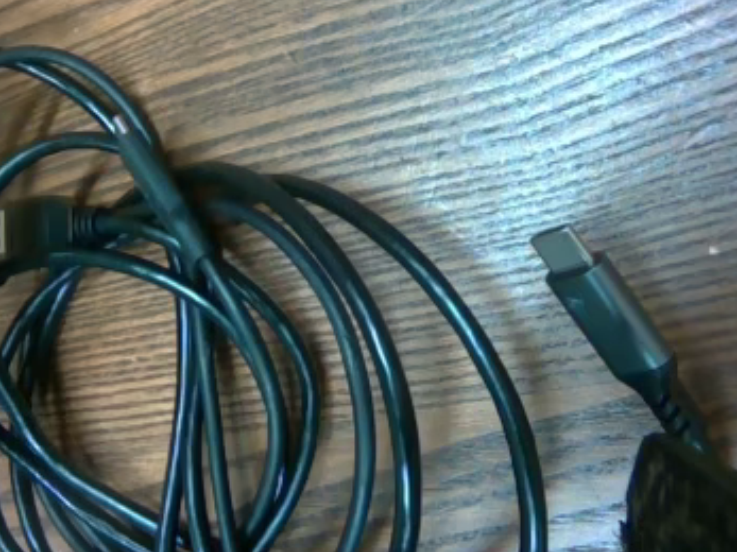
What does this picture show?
Dark cables, some of them coiled, lie on a wood-grained surface, with a USB-C style connector on the right and a dark shape in the lower right corner.
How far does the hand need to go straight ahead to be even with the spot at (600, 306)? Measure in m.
0.034 m.
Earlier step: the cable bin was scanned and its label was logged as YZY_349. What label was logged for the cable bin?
It was YZY_349.
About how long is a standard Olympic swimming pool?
An Olympic swimming pool is 50 metres long.
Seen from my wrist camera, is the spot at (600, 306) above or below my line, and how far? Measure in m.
Up 0.005 m.
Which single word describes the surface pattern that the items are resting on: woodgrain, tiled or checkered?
Woodgrain
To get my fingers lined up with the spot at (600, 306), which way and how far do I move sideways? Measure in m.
Right 0.054 m.
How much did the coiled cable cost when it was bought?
I can't tell its price from the photo.
